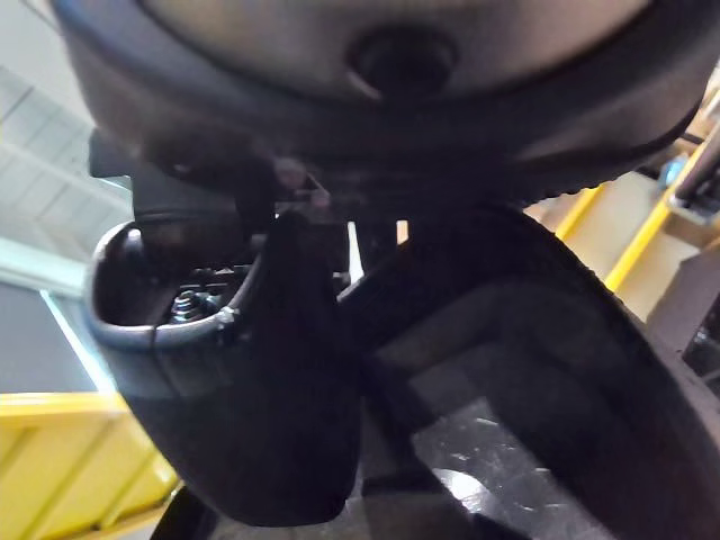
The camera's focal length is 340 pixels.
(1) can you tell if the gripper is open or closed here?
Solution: not clear from this view
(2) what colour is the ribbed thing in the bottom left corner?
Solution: yellow
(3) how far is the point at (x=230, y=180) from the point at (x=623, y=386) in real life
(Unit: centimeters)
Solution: As the crow flies, the point at (x=623, y=386) to the point at (x=230, y=180) is 8.5 cm.
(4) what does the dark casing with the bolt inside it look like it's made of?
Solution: probably plastic
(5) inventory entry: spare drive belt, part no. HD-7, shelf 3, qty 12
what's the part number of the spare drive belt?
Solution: HD-7
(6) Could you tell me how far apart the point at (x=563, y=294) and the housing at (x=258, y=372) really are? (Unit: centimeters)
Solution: From the point at (x=563, y=294) to the housing at (x=258, y=372) it is 6.6 cm.
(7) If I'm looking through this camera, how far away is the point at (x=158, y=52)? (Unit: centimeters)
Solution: Seen from the camera, the point at (x=158, y=52) lies at a depth of 4.5 cm.
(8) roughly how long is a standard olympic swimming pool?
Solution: 50 metres
